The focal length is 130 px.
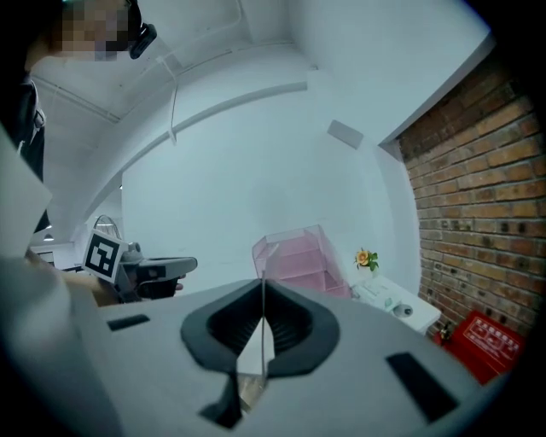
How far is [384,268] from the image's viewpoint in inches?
23.13

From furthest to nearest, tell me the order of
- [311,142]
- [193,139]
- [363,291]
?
[193,139] > [311,142] > [363,291]

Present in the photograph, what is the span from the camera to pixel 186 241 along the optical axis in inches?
34.33

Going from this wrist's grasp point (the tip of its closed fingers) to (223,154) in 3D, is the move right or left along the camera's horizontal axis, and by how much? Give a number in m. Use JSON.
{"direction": "left", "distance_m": 0.312}

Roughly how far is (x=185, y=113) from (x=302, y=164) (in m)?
1.093

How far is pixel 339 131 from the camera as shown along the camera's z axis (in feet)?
2.154

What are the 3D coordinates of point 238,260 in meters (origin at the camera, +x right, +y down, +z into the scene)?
(-0.203, 0.279, 0.814)

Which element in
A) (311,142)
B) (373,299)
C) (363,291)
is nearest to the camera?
(373,299)

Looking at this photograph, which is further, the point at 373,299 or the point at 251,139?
the point at 251,139

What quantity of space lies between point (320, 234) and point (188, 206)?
3.014 feet

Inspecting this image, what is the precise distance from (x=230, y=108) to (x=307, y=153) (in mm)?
724

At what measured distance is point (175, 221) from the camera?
0.886 m

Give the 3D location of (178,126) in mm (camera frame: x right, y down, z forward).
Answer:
(-792, -804, 847)

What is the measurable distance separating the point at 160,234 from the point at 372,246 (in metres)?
1.608

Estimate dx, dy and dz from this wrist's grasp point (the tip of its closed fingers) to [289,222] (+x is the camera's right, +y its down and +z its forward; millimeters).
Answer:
(129, -29, 662)

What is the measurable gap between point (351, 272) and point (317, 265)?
18.54 inches

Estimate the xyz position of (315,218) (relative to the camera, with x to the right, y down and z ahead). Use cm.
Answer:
(27.6, 0.3, 74.8)

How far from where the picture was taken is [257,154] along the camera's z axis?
797 mm

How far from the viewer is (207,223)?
84.4 cm

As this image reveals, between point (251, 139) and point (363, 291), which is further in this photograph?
point (251, 139)

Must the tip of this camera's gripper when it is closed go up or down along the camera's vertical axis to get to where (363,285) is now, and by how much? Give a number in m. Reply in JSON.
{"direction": "down", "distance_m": 0.201}

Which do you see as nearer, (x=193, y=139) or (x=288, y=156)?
(x=288, y=156)

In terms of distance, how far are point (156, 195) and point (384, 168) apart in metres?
1.678

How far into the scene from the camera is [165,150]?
2.973ft

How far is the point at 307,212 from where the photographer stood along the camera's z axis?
2.474 feet

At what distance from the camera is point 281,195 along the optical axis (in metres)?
0.776

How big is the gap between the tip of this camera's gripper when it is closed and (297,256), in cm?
34.4
